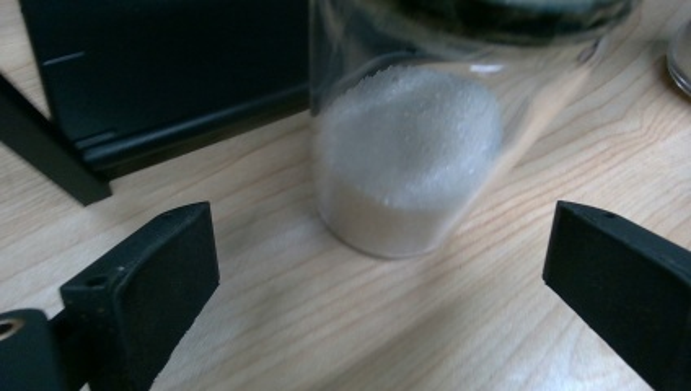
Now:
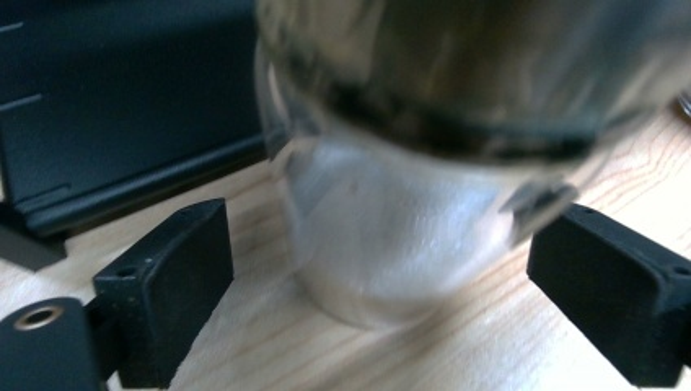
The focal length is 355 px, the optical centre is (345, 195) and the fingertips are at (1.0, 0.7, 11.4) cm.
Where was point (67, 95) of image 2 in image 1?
[110, 50]
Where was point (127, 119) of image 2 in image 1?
[166, 72]
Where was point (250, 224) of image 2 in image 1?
[276, 170]
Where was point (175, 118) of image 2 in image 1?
[209, 72]
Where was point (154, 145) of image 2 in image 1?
[191, 95]
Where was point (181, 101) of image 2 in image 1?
[214, 58]
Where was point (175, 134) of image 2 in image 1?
[210, 86]
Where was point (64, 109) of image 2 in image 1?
[108, 62]
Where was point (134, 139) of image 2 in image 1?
[173, 89]
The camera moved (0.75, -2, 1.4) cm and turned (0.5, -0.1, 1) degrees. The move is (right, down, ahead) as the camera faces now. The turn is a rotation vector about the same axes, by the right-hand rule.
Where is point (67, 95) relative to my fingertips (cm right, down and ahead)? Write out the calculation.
Same point in image 1: (110, 50)
Lens distortion: small
Corrected for the turn = (110, 50) rotated by (-0.5, 0.1, -1) degrees = (109, 58)
Parallax in x = 109 - 67 = 42 px
Pixels from centre = 109 - 345 = -236 px
Depth = (focal length * move right - pixels from centre * move ahead) / parallax = (355 * 0.75 - (-236) * 1.4) / 42 = (266.25 - (-330.4)) / 42 = 596.65 / 42 = 14.2 cm
Right of the camera: about -11.3 cm
Down from the camera: about -4.1 cm
Offset = (right, down, depth) - fingertips = (-11.3, -4.1, 14.2) - (1.0, 0.7, 11.4) = (-12.3, -4.8, 2.8) cm
Would closing now pinch that exact spot? no
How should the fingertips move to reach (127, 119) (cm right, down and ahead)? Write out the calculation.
Same point in image 1: (166, 72)
Lens distortion: small
Corrected for the turn = (166, 72) rotated by (-0.5, 0.1, -1) degrees = (165, 79)
Parallax in y = 79 - 119 = -40 px
Pixels from centre = 79 - 195 = -116 px
Depth = (focal length * move down - pixels from centre * move ahead) / parallax = (355 * (-2) - (-116) * 1.4) / (-40) = (-710 - (-162.4)) / (-40) = -547.6 / (-40) = 13.7 cm
Right of the camera = (x - centre x) * depth / focal length = (127 - 345) * 13.7 / 355 = -8.4 cm
Down from the camera = (y - centre y) * depth / focal length = (119 - 195) * 13.7 / 355 = -2.9 cm
Offset = (right, down, depth) - fingertips = (-8.4, -2.9, 13.7) - (1.0, 0.7, 11.4) = (-9.4, -3.6, 2.3) cm
Would closing now pinch that exact spot? no
